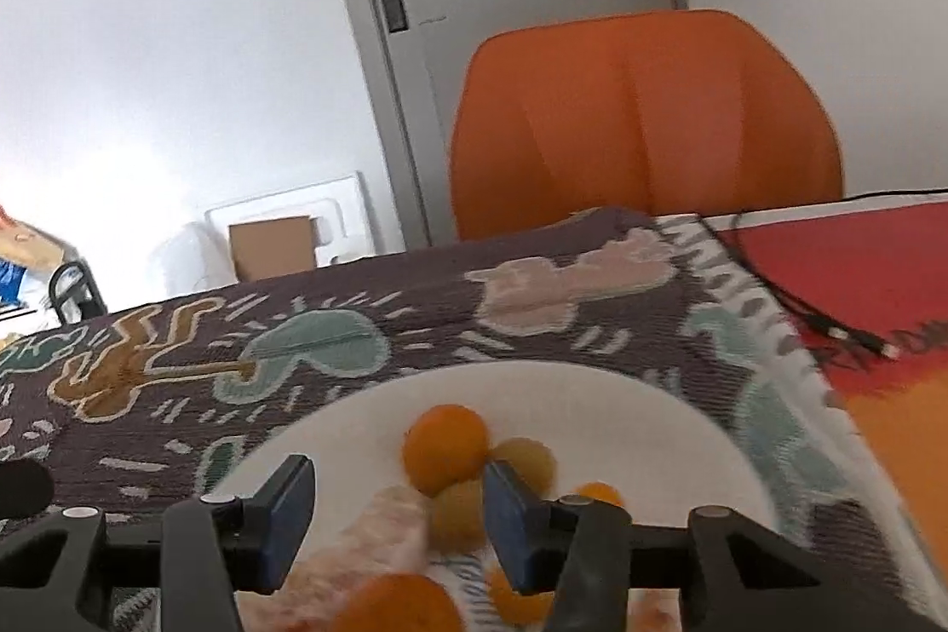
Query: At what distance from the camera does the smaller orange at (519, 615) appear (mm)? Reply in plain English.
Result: Roughly 189 mm.
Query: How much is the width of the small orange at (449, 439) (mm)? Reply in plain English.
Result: Around 36 mm, I'd say.
